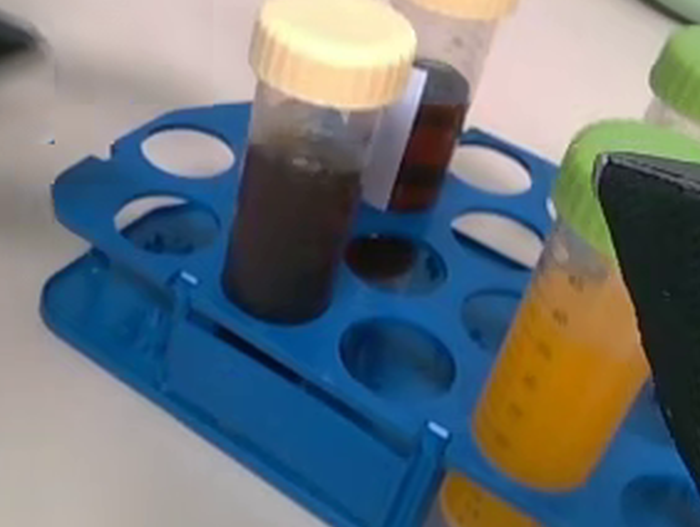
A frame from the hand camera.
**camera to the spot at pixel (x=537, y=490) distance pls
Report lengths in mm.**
214 mm

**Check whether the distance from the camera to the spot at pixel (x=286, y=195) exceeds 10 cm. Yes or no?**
Yes

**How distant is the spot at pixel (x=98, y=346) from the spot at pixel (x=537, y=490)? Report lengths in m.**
0.122 m

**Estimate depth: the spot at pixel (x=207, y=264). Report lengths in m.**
0.242 m

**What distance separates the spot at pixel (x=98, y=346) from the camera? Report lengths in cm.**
26.7 cm

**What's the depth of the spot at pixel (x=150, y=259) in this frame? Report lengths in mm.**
240 mm

